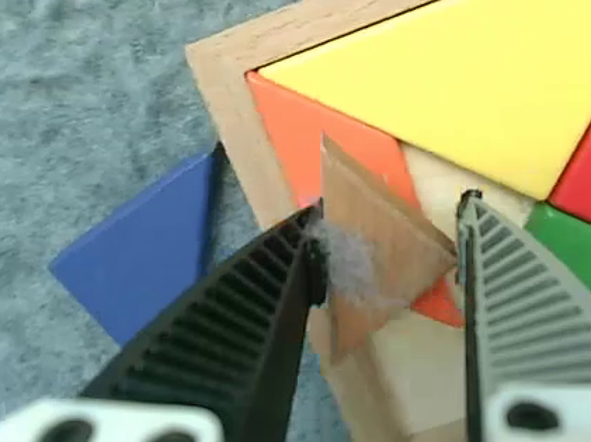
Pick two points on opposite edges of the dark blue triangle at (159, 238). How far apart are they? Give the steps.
Real span ≈ 4.0 cm
Opposite edges: (83, 305), (221, 185)
Span in the image = √((221 - 83)² + (305 - 185)²) = 183 px
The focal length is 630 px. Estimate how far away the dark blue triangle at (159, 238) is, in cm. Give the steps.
Distance = focal length × real span / span in the image = 630 × 4.0 / 183 = 13.8 cm
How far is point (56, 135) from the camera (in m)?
0.14
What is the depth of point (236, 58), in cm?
13.1
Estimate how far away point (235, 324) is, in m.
0.10
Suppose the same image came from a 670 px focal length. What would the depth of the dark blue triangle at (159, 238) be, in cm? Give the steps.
Distance = focal length × real span / span in the image = 670 × 4.0 / 183 = 14.6 cm
